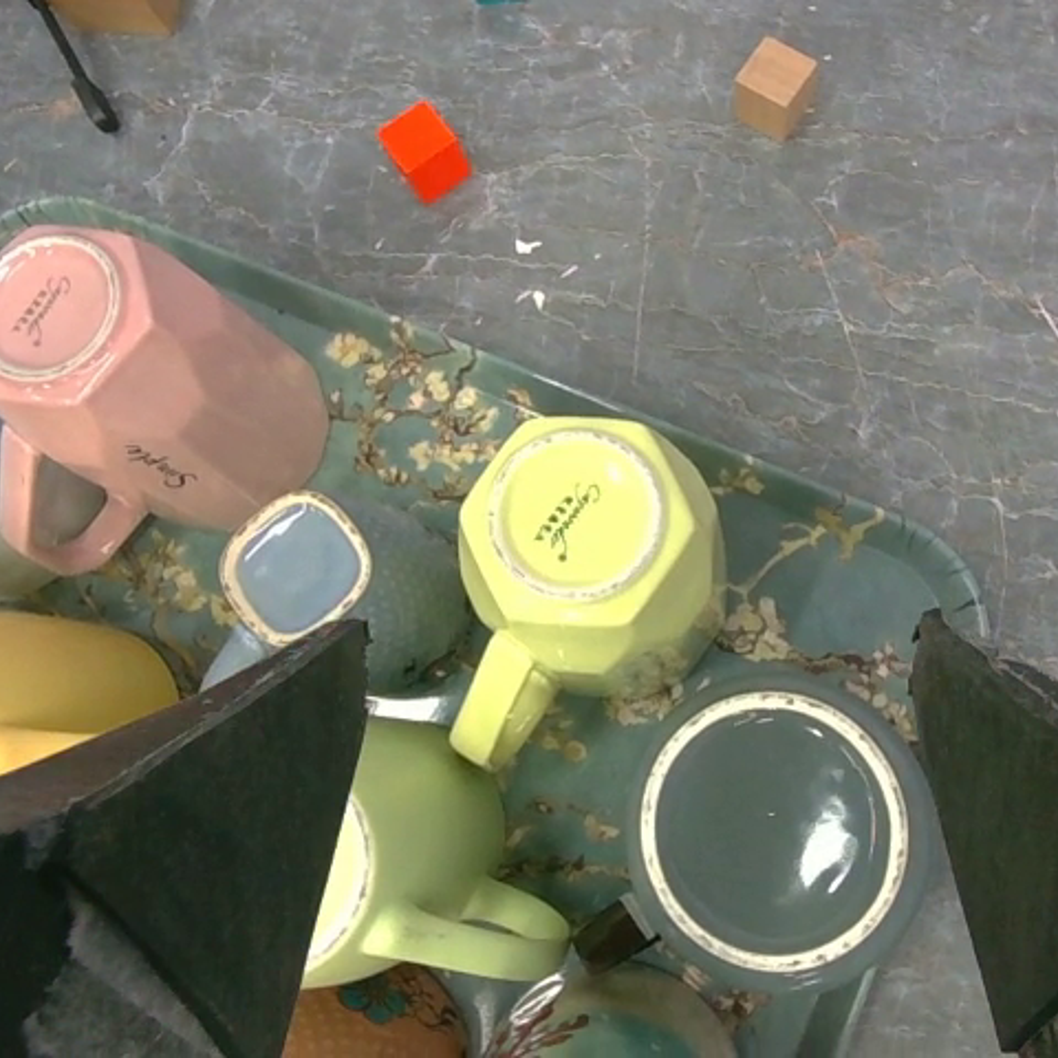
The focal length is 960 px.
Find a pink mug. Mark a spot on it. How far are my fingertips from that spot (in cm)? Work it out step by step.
Where the fingertips would meet: pixel (637, 639), depth ~ 15.0 cm
Pink mug: pixel (142, 386), depth ~ 28.5 cm
Forward = object depth - fingertip depth = 28.5 - 15.0 = 13.5 cm
Right of the fingertips ~ -15.1 cm
Down from the fingertips ~ -6.1 cm
Total distance = sqrt(forward**2 + right**2 + down**2) = sqrt(13.5**2 + (-15.1)**2 + (-6.1)**2) = 21.2 cm
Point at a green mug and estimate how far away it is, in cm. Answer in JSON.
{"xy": [415, 902], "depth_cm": 25.9}
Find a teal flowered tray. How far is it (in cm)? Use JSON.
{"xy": [843, 571], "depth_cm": 35.8}
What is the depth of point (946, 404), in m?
0.374
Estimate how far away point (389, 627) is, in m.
0.292
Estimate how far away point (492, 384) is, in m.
0.379
